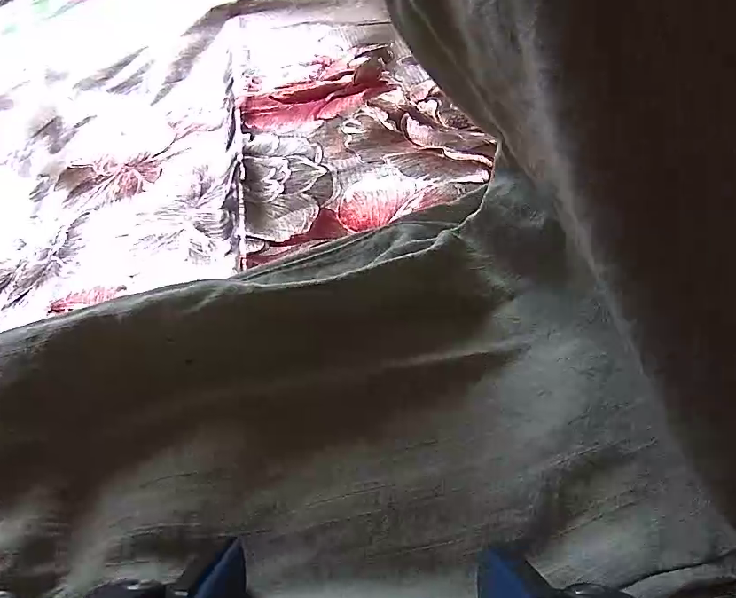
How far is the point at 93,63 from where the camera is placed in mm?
511

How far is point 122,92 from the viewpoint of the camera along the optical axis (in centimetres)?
45.0

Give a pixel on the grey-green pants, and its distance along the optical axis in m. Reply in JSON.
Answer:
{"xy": [353, 405], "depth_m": 0.175}

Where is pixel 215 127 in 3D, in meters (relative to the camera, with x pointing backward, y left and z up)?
(-0.373, 0.088, 0.102)

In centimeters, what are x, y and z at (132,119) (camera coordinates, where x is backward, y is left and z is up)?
(-41.3, 15.5, 12.3)

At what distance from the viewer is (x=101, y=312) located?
7.15 inches

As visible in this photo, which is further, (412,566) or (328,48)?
(328,48)

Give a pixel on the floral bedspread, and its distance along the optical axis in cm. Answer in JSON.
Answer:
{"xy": [43, 157], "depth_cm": 40.6}

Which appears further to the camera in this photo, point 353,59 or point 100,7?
point 100,7

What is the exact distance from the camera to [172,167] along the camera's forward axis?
352mm

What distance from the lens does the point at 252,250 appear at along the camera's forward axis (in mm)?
281

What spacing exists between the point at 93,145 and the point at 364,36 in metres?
0.19

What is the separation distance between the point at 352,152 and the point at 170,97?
0.548 ft

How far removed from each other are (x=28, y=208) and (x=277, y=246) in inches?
7.25

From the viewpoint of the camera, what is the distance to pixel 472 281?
19.4 cm

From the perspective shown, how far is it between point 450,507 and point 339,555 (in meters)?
0.03

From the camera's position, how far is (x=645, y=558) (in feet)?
0.45

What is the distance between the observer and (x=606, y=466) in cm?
15.5

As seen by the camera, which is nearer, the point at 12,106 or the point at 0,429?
the point at 0,429
